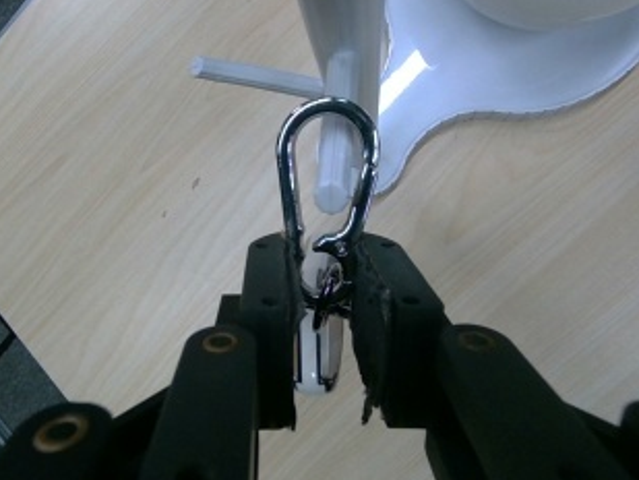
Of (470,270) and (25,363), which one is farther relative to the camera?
(25,363)

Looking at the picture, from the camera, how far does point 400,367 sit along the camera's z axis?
0.078 metres

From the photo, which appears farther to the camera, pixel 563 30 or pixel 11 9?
pixel 11 9

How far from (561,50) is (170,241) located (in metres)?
0.284

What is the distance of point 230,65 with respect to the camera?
15.4 cm

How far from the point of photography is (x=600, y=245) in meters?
0.292

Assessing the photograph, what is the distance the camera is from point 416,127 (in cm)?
29.2

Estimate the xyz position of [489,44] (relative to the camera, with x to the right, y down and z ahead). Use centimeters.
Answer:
(10.6, -12.3, 28.8)

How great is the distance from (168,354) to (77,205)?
0.439 ft

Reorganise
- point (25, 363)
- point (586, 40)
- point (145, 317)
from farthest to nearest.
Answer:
point (25, 363), point (145, 317), point (586, 40)

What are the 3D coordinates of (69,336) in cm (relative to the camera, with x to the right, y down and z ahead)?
(-19.3, 7.4, 33.1)

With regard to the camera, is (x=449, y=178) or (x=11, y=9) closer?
(x=449, y=178)

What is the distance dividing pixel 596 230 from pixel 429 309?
0.265 meters

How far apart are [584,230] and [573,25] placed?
12.1 cm

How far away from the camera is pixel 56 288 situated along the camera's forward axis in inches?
13.06

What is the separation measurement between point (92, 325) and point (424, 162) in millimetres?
270

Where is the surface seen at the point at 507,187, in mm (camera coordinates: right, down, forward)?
(120, -34, 298)

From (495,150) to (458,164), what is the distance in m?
0.025

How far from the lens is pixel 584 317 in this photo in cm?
29.2

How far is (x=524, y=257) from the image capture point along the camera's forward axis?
297 mm

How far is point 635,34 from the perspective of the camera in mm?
279

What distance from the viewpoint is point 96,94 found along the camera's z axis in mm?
330

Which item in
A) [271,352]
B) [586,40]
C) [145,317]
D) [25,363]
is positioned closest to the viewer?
[271,352]
